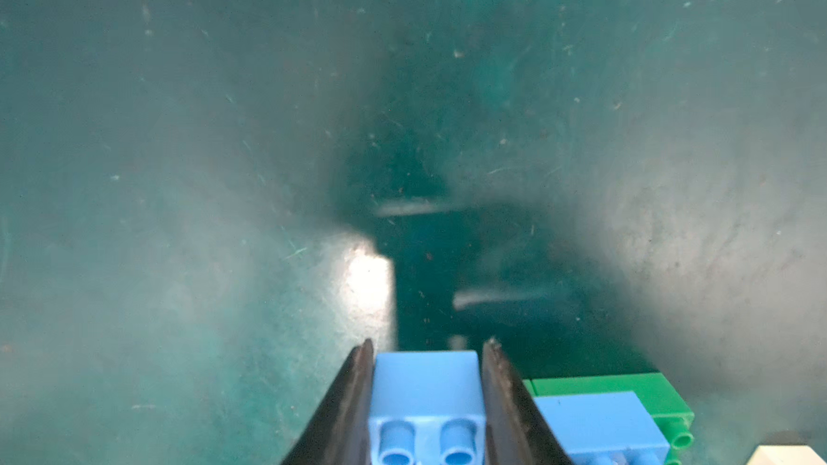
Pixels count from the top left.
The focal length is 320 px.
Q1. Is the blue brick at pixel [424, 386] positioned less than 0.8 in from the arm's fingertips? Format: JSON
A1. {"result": true}

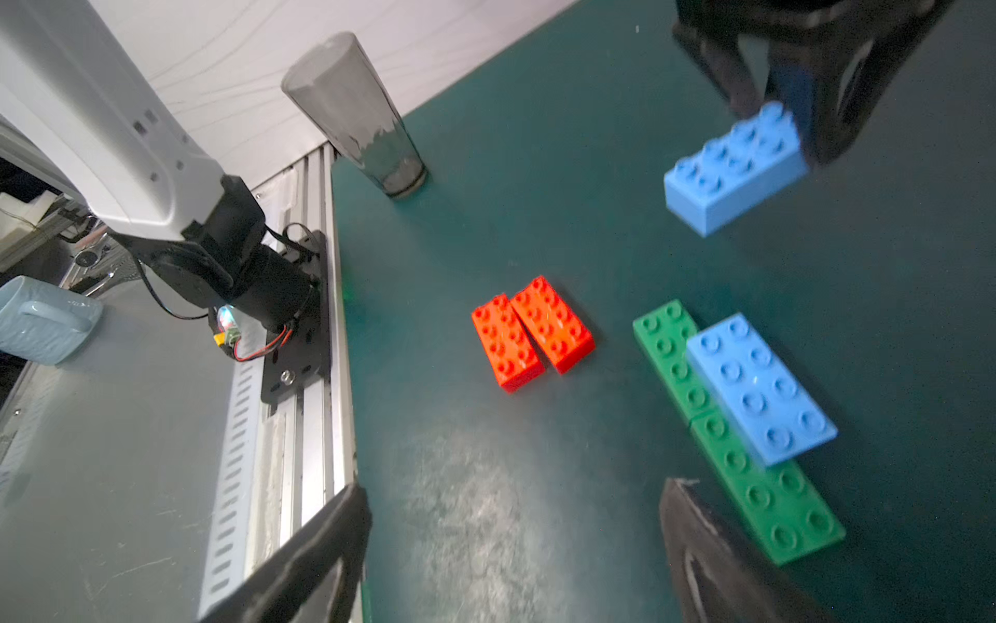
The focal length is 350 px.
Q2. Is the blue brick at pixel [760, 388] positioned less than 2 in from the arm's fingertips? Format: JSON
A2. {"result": false}

